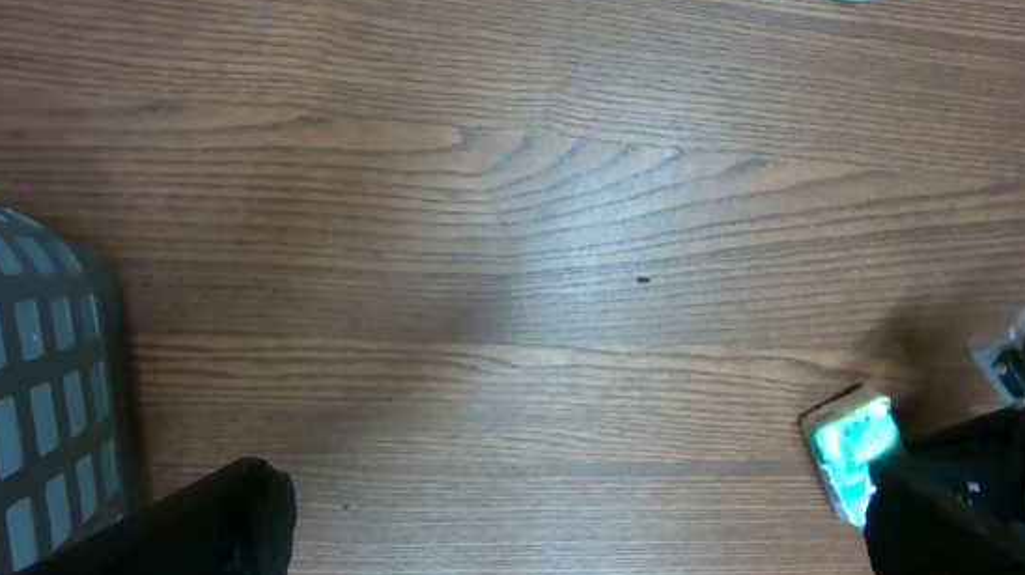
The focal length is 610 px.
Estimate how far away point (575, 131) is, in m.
0.357
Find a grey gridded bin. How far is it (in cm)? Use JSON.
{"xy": [55, 447], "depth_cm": 23.2}
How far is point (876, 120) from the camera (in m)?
0.391
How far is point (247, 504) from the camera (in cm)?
8.7
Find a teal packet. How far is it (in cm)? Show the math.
Location: (852, 430)
Edges: (821, 472), (901, 441)
Apparent span = √((901 - 821)² + (472 - 441)²) = 86 px
Real span ≈ 5.4 cm
Depth = focal length · real span / apparent span = 610 · 5.4 / 86 = 38.3 cm
